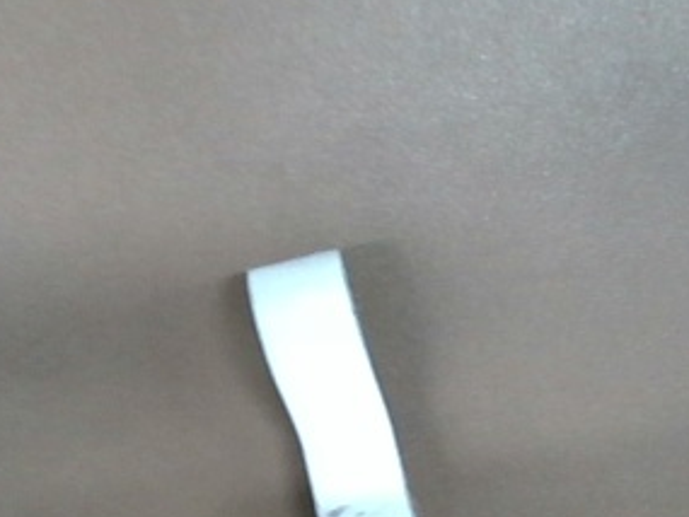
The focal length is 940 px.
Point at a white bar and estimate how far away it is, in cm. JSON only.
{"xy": [339, 438], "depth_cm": 18.2}
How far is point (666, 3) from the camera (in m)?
0.18
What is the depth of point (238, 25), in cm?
18.2
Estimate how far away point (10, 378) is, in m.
0.19
